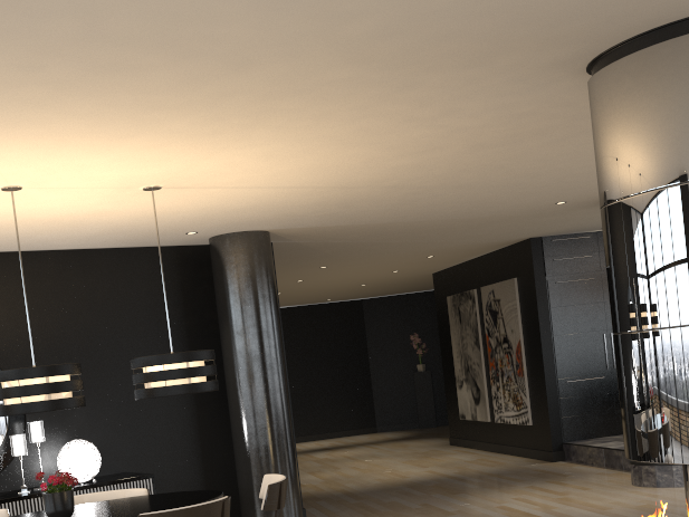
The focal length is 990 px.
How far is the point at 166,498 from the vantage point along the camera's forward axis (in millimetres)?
6063

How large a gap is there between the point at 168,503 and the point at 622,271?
299cm

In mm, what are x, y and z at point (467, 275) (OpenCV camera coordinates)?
(1747, 254, 14330)

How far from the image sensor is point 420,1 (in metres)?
3.70

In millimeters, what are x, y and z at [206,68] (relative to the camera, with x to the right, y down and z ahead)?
(-561, -754, 4109)

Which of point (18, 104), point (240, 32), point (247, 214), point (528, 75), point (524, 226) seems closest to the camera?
point (240, 32)

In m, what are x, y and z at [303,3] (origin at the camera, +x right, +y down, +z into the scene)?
(-0.15, -0.86, 3.56)

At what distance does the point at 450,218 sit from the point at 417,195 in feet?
5.38

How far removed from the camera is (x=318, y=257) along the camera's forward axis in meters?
11.5

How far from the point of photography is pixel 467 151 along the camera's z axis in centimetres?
648

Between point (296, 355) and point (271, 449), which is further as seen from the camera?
point (296, 355)

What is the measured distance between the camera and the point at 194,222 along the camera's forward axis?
7.90m

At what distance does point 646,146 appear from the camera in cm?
443

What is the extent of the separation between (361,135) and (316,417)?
1449 centimetres

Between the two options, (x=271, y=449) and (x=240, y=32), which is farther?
(x=271, y=449)

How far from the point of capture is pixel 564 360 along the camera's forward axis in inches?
476

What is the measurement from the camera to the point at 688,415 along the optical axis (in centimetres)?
425

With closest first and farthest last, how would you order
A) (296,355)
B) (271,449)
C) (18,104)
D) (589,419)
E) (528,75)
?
(18,104) → (528,75) → (271,449) → (589,419) → (296,355)

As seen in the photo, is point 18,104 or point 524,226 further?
point 524,226

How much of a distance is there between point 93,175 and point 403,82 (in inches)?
80.5

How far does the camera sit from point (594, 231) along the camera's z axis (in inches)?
488

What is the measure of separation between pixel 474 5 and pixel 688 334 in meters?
1.64

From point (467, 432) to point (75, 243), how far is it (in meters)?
8.20
